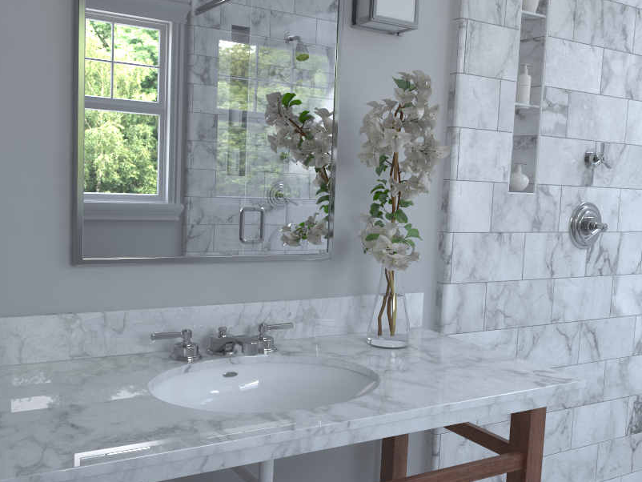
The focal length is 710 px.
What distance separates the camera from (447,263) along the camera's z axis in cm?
220

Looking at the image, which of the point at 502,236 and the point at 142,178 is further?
the point at 502,236

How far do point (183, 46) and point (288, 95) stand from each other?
0.30 meters

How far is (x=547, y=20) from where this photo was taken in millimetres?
5326

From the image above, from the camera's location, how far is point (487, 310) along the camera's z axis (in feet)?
15.4

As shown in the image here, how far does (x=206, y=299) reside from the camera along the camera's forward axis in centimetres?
184

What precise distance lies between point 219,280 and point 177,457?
74 centimetres

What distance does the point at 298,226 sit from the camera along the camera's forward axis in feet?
6.34

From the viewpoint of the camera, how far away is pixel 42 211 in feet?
5.30

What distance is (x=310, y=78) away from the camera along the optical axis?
6.25 feet

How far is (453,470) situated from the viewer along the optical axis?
1544mm

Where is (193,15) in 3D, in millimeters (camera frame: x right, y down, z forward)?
(-307, -543, 1722)

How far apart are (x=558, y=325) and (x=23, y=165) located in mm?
3668

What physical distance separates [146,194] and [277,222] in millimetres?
359

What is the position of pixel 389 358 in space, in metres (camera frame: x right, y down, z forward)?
(0.17, 0.30, 1.80)

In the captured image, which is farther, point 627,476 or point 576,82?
point 576,82

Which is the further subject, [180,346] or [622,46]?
[622,46]

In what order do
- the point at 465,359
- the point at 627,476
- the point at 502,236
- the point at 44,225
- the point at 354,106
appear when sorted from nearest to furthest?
the point at 44,225, the point at 465,359, the point at 354,106, the point at 627,476, the point at 502,236

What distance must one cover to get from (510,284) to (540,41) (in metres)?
1.94

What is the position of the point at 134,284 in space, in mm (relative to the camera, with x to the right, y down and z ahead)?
(-454, 107, 1743)

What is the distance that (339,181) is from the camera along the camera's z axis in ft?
6.61

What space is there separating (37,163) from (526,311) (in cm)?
362

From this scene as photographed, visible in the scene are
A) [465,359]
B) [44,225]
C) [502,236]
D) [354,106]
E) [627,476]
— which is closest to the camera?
[44,225]
